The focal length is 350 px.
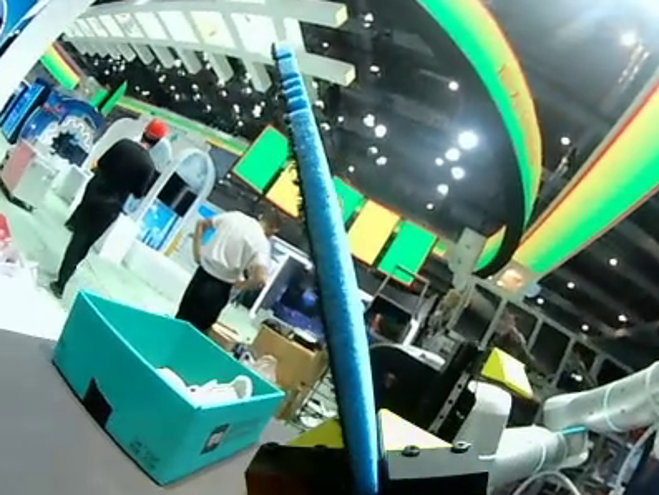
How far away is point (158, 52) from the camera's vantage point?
22.466ft

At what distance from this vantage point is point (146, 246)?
576.1 cm

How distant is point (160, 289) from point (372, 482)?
20.332 feet

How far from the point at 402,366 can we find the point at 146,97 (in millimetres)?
9600

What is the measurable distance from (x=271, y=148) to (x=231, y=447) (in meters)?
6.996

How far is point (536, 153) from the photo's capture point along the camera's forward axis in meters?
4.290

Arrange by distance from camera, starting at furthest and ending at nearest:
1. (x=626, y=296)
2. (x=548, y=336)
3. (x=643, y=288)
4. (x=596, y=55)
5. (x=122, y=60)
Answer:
(x=122, y=60) → (x=626, y=296) → (x=643, y=288) → (x=596, y=55) → (x=548, y=336)

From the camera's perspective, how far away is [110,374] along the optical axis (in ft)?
1.350

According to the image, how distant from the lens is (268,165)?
6.906 m

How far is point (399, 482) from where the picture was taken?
0.201 feet

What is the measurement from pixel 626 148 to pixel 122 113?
9564 mm

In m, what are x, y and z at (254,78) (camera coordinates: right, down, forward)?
(-1.633, -3.480, 6.588)

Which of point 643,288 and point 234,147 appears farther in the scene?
point 234,147

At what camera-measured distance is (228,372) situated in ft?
2.445

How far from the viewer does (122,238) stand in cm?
528.2

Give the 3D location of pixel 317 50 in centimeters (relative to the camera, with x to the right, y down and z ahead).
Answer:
(-31.2, -336.4, 535.2)

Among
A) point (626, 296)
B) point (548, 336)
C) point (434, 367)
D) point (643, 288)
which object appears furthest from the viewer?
point (626, 296)

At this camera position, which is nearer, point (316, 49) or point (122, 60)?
point (316, 49)

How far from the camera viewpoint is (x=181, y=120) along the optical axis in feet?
24.254

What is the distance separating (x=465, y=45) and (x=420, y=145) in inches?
105.39

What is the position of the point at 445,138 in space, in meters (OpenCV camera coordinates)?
(1.868, -1.851, 5.441)

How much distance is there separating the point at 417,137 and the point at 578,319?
492.6cm

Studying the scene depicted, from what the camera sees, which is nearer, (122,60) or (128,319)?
(128,319)
